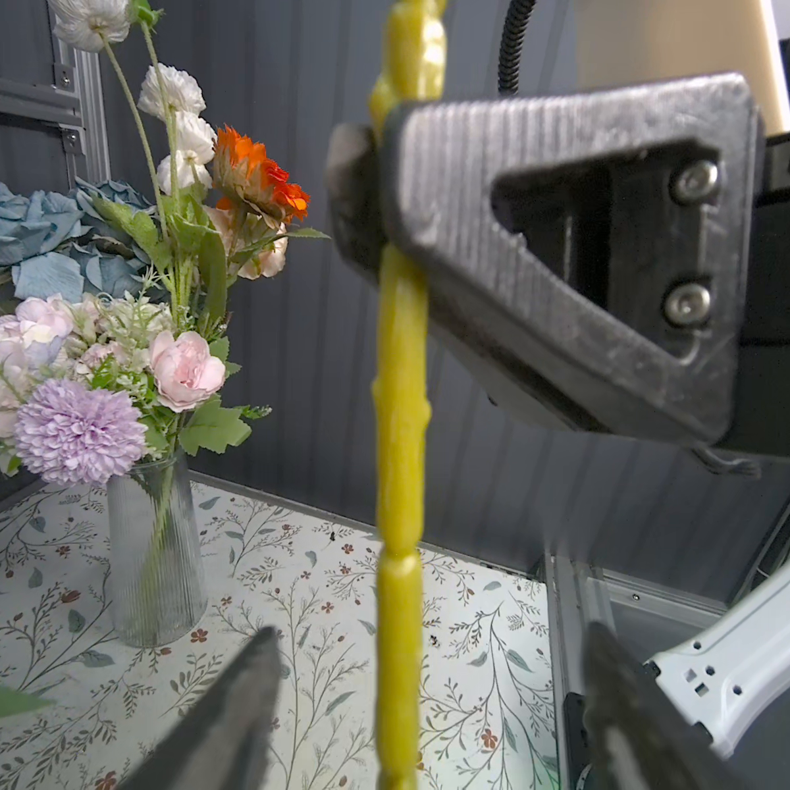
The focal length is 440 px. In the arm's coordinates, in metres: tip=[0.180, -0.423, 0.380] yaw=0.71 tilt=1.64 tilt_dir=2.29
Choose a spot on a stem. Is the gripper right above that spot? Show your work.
Stem: at (397, 410)
Going straight down, the gripper lands at: (424, 651)
Gap right in the image ~ -0.012 m
Gap up in the image ~ -0.013 m, after correcting for the viewing angle (in raw pixels, the point is above the landing spot)
Image right, in the arm's axes = (cos(yaw), sin(yaw)) = (cos(0.71), sin(0.71)) = (0.758, 0.652)
Image up, in the arm's axes = (-sin(yaw), cos(yaw)) = (-0.652, 0.758)
Move = gap right * image right + gap up * image up = -0.012 * (0.758, 0.652) + (-0.013) * (-0.652, 0.758) = (-0.001, -0.018) m
New position = tip + move = (0.180, -0.423) + (-0.001, -0.018) = (0.179, -0.441) m
Length of the move = sqrt((-0.001)**2 + (-0.018)**2) = 0.018 m
Lined up (within 0.02 m)? 0.018 < 0.02, so yes
